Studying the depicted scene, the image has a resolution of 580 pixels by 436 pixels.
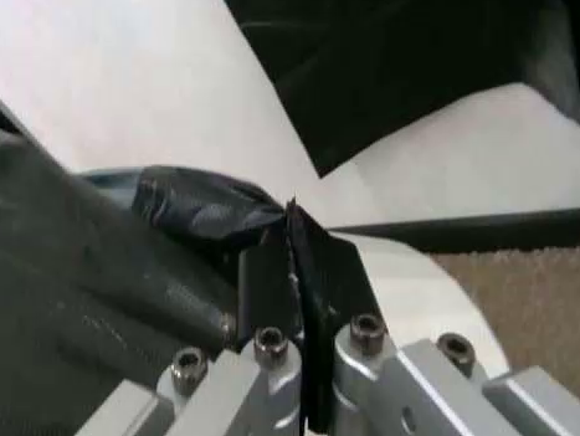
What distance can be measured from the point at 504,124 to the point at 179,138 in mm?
456

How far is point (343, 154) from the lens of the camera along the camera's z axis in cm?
50.1

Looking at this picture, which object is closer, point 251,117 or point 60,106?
point 251,117

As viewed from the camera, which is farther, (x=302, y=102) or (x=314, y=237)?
(x=302, y=102)

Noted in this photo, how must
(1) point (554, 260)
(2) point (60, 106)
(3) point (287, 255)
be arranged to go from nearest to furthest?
(3) point (287, 255) → (1) point (554, 260) → (2) point (60, 106)

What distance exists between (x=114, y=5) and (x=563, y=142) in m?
0.545

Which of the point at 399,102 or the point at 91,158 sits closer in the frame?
the point at 399,102

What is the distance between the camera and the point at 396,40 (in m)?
0.419

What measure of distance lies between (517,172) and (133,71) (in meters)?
0.520

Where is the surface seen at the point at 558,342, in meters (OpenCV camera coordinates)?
(0.318, 0.112, 0.513)

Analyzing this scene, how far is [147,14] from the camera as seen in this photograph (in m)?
0.510

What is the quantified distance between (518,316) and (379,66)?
0.311 m

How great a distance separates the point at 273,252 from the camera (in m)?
0.123

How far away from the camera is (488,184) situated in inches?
20.91

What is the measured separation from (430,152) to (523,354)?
0.715ft

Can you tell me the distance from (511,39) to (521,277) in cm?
27.0

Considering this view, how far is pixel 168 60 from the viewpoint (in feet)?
1.809

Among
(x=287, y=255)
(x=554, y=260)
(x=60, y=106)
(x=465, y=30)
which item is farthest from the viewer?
(x=60, y=106)

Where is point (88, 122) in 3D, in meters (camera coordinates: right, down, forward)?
(-0.369, -0.132, 0.709)

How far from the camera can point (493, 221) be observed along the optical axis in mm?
566

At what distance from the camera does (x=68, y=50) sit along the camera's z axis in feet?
1.962

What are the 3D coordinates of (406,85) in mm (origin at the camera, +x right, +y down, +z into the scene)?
(123, -106, 447)

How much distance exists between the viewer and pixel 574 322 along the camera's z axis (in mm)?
515
